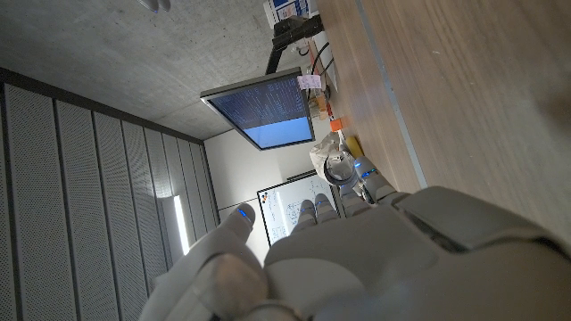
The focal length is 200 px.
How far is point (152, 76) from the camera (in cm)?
139.1
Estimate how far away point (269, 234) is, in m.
2.056
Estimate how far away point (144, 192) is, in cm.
163.2
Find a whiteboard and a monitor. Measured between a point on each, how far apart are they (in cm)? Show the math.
Whiteboard: at (280, 199), depth: about 206.0 cm
Monitor: at (260, 103), depth: about 79.6 cm
Difference in the image plane: about 52.5 cm
Depth difference = 206.0 - 79.6 = 126.4 cm
Straight-line distance = sqrt(difference in the image plane^2 + depth difference^2) = sqrt(52.5^2 + 126.4^2) = 136.9 cm
